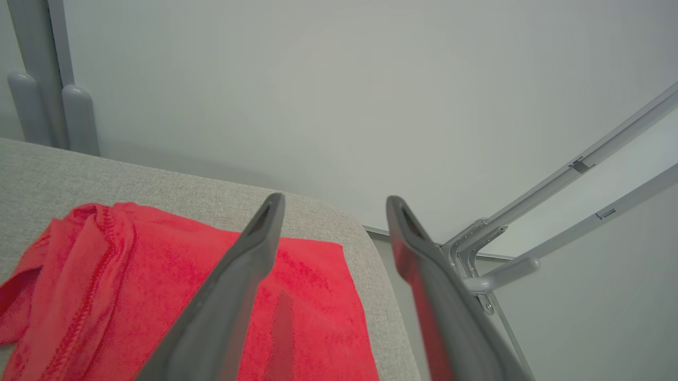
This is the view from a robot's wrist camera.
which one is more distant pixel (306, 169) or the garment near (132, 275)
It would be pixel (306, 169).
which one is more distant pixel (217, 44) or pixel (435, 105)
It would be pixel (435, 105).
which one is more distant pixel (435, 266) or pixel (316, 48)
It would be pixel (316, 48).
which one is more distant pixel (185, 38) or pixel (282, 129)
It would be pixel (282, 129).
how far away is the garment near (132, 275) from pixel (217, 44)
Looks like 34.3 cm.
